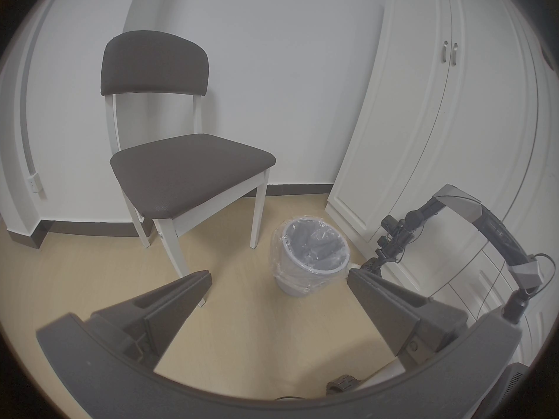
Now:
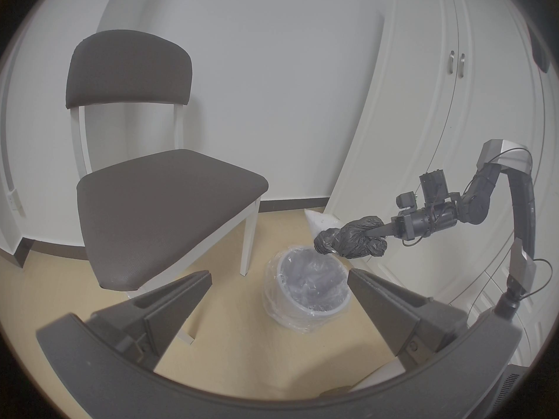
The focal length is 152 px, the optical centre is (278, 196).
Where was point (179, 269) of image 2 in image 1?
[201, 217]
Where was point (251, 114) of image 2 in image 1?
[261, 103]
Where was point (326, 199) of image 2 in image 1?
[330, 186]
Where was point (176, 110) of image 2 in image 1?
[195, 100]
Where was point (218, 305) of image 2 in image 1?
[228, 272]
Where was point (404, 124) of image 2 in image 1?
[401, 111]
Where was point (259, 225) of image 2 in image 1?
[267, 205]
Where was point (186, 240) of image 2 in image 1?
[211, 187]
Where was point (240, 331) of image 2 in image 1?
[247, 296]
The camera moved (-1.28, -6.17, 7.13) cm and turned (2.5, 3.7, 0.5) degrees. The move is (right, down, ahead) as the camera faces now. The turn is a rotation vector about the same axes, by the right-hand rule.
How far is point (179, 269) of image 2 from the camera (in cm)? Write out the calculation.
Same point in image 1: (201, 217)
Lens distortion: too large to triangulate
Estimated depth ≈ 20.1 cm
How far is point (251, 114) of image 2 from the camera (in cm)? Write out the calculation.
Same point in image 1: (261, 103)
Lens distortion: too large to triangulate
Estimated depth ≈ 65.9 cm
